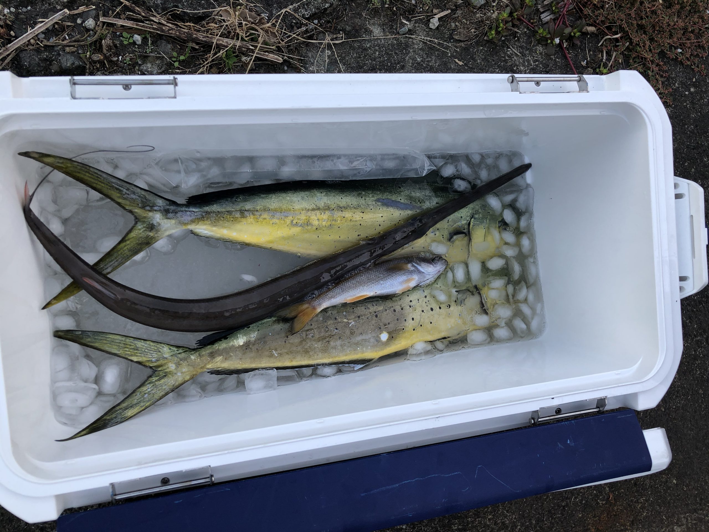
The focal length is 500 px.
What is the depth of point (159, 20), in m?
0.739
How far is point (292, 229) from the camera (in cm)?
68.6
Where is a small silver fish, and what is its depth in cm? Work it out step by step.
Location: (371, 286)
Edges: (279, 316), (444, 259)
Size in the image = sqrt((444 - 279)^2 + (316 - 259)^2) = 175 px
True size: about 24.5 cm
Distance from the camera = focal length * true size / size in the image = 500 * 24.5 / 175 = 70.0 cm
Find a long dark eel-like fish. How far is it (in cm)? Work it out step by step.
Location: (254, 295)
Edges: (90, 295), (527, 167)
Size in the image = sqrt((527 - 90)^2 + (295 - 167)^2) = 455 px
True size: about 57.2 cm
Distance from the camera = focal length * true size / size in the image = 500 * 57.2 / 455 = 62.9 cm
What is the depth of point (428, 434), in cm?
59.0
